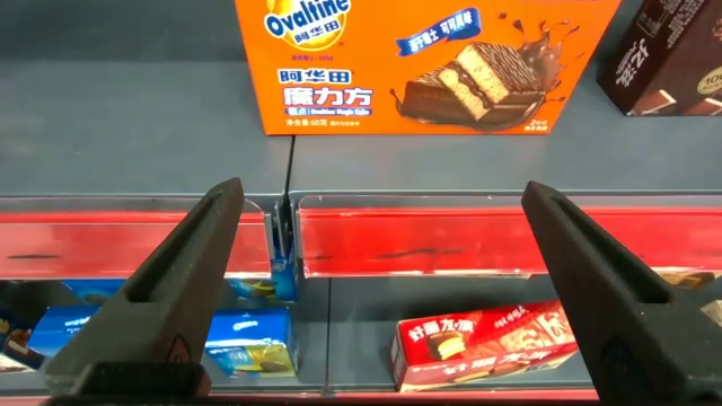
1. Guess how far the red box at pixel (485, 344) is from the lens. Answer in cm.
About 41.9 cm
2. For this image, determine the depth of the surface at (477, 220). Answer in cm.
About 18.9 cm
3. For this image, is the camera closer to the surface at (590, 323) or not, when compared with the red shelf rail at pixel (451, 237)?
Yes
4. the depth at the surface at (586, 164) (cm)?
About 20.5 cm
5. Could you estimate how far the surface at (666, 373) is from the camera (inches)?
About 2.6 in
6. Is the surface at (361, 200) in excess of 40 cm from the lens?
No
